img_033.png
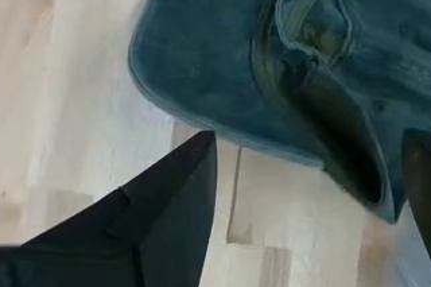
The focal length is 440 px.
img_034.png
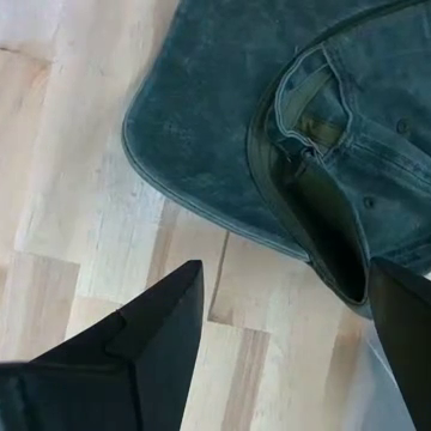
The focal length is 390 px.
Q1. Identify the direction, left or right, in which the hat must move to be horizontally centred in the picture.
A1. left

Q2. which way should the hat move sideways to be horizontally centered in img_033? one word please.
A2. left

